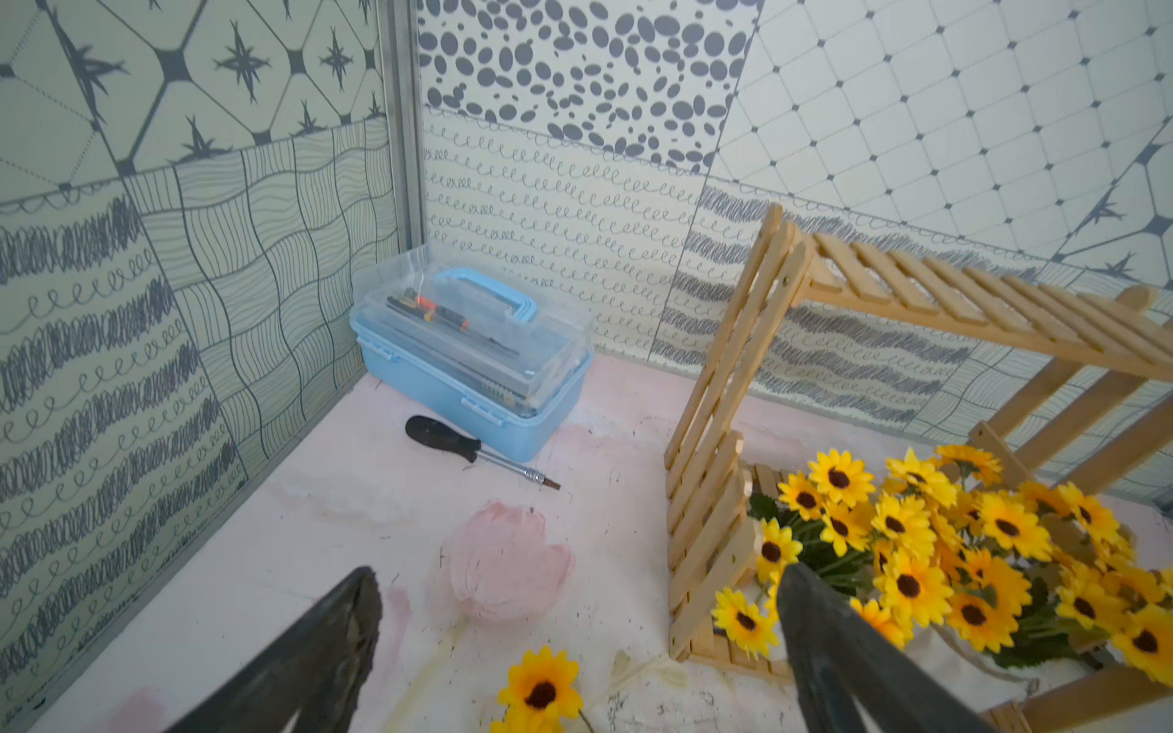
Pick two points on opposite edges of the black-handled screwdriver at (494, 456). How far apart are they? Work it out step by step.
Physical span ≈ 16.1 cm
Edges: (405, 423), (545, 475)
Span in the image = √((545 − 405)² + (475 − 423)²) = 149 px
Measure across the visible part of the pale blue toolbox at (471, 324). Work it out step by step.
Physical span ≈ 16.6 cm
Edges: (435, 411), (493, 273)
Span in the image = √((493 − 435)² + (411 − 273)²) = 150 px
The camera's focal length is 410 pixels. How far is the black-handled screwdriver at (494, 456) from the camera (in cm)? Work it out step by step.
Depth = focal length × physical span / span in the image = 410 × 16.1 / 149 = 44.3 cm
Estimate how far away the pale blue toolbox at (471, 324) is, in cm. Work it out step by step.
Depth = focal length × physical span / span in the image = 410 × 16.6 / 150 = 45.4 cm
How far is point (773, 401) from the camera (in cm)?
64.5
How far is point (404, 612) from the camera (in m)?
0.331
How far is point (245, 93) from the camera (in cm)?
33.6
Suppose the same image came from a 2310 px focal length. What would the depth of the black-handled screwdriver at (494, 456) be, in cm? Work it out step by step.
Depth = focal length × physical span / span in the image = 2310 × 16.1 / 149 = 249.6 cm
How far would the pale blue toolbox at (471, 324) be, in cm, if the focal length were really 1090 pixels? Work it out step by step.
Depth = focal length × physical span / span in the image = 1090 × 16.6 / 150 = 120.6 cm
